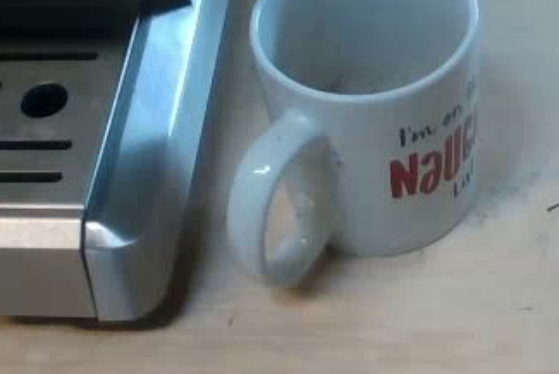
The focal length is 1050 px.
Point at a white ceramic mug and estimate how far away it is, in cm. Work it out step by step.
Location: (368, 24)
Edges: (269, 110), (477, 115)
Apparent size = sqrt((477 - 269)^2 + (115 - 110)^2) = 208 px
True size ≈ 7.9 cm
Depth = focal length * true size / apparent size = 1050 * 7.9 / 208 = 39.9 cm
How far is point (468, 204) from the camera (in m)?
0.437
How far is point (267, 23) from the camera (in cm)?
39.0
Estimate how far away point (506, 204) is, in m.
0.442
